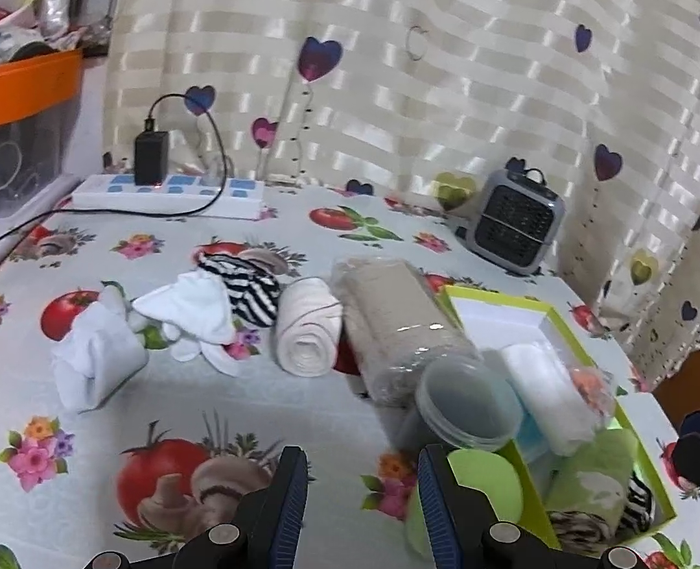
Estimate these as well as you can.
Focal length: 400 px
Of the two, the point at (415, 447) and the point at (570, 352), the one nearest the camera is the point at (415, 447).
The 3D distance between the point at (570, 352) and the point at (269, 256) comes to 342 millimeters.
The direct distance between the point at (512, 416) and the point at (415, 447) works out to 66 millimeters.
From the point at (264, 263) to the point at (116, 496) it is 273 millimeters.
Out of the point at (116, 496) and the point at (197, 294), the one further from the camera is the point at (197, 294).
